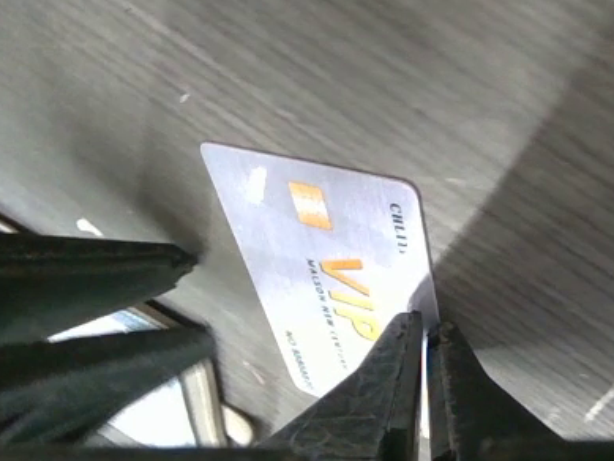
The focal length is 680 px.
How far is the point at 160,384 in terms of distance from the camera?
0.587ft

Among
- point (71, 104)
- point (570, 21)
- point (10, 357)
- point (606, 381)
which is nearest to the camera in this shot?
point (570, 21)

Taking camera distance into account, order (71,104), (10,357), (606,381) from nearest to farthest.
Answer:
(606,381)
(10,357)
(71,104)

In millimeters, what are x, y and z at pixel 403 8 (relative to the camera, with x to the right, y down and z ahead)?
(14, -33, 101)

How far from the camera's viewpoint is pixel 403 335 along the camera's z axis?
12.8cm

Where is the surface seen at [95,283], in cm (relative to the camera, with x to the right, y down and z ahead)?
(-5.0, 1.3, 17.9)

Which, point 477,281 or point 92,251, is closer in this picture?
point 477,281

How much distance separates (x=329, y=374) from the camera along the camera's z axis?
18.8cm

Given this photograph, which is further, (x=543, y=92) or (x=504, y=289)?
(x=504, y=289)

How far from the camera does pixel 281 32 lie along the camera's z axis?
11.9 centimetres

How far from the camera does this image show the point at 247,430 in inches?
9.55

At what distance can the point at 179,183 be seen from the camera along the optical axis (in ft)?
0.56

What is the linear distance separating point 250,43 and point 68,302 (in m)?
0.09

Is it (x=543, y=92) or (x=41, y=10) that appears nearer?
(x=543, y=92)

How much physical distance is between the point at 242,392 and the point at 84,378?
7.8 centimetres

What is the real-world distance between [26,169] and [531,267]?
153mm

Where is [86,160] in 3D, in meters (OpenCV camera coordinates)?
(-0.055, -0.018, 0.188)

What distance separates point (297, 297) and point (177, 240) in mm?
38

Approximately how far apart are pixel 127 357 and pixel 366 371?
0.07m

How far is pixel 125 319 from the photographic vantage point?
0.731ft

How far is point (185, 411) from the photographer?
25.2cm

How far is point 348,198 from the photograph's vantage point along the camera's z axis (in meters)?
0.14

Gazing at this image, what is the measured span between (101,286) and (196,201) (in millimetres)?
34
